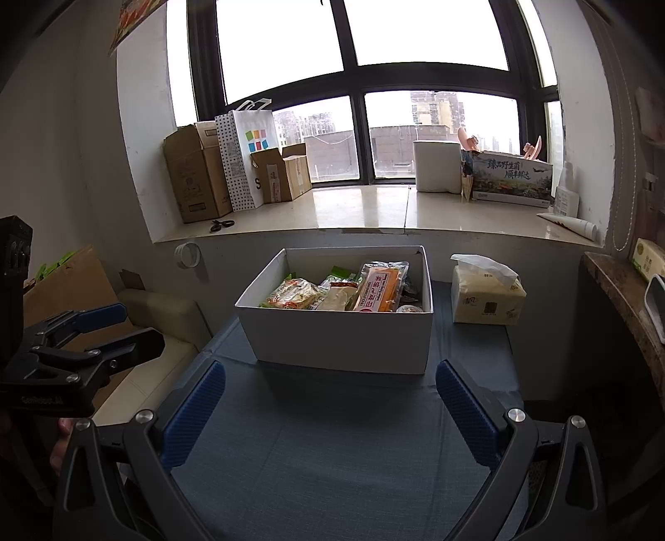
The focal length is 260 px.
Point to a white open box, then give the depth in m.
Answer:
(344,337), 0.349 m

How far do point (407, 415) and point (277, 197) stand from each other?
866 mm

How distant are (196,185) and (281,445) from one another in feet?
3.067

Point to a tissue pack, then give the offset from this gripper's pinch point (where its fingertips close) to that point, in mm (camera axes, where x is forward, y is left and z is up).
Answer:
(486, 294), offset (253, -272, 26)

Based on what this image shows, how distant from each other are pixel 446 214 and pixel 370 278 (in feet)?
1.038

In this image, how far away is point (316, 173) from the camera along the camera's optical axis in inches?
42.95

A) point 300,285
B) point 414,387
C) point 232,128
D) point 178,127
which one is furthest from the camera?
point 178,127

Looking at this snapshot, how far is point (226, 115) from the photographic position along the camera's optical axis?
71.7 cm

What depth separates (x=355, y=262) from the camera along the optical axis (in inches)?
20.00

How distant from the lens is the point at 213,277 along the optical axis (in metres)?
0.804

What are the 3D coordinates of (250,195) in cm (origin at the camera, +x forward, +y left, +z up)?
(88.6, 29.0, 34.7)

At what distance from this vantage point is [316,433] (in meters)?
0.303

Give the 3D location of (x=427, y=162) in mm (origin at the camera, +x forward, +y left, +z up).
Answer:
(738, -333, 419)

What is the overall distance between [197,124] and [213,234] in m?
0.445

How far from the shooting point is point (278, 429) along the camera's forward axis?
313mm

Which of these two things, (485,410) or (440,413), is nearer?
(485,410)

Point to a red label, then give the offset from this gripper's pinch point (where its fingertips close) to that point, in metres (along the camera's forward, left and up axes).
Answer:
(380, 287), offset (0.278, -0.083, 0.037)

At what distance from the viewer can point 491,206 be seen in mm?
618

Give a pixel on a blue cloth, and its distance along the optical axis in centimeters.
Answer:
(332, 450), 27.9 centimeters

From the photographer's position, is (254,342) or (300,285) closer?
(254,342)

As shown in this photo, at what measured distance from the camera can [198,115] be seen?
963 millimetres

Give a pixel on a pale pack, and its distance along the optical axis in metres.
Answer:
[338,299], 0.406 metres
